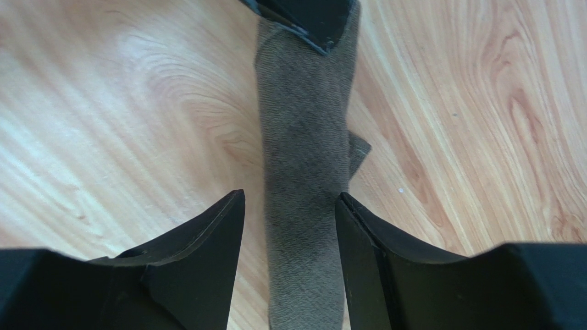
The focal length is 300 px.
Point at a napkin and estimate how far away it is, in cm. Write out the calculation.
Pixel: (303, 172)
Endpoints: (263, 169), (350, 165)
Apparent span = √((350 − 263)² + (169 − 165)²) = 87 px
Actual span ≈ 4.7 cm
Depth = focal length × actual span ÷ apparent span = 300 × 4.7 ÷ 87 = 16.2 cm
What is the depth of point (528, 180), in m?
0.240
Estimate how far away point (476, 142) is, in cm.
21.8
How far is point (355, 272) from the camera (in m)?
0.101
